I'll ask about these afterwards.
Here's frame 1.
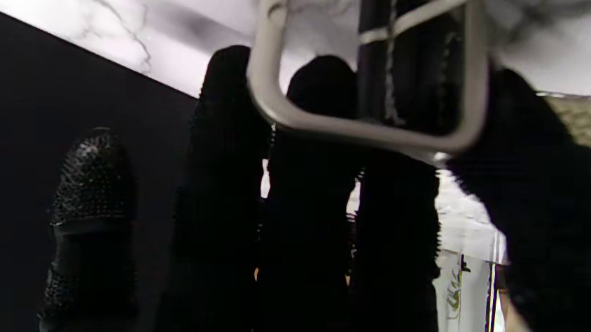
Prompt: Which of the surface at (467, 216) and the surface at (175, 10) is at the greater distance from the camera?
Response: the surface at (467, 216)

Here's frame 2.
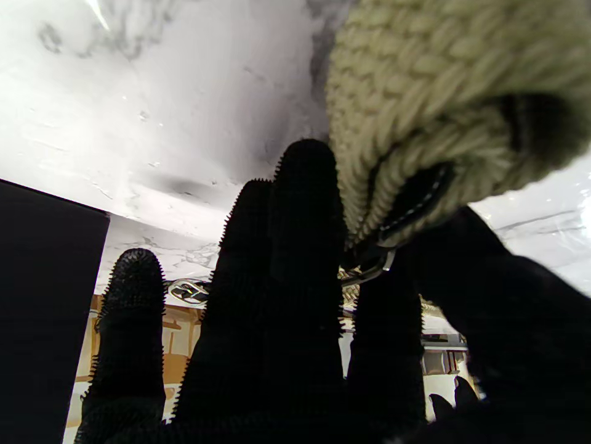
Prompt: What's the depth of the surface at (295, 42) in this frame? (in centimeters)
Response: 7.6 centimeters

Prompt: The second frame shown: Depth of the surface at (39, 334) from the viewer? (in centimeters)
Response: 13.7 centimeters

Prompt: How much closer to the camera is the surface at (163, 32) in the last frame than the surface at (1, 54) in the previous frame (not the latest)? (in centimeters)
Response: 5.9 centimeters

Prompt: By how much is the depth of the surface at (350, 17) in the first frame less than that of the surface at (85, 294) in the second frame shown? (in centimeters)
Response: 5.3 centimeters

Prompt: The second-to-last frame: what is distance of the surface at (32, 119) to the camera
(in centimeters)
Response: 14.1 centimeters

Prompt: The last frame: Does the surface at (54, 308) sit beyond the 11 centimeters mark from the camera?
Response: yes

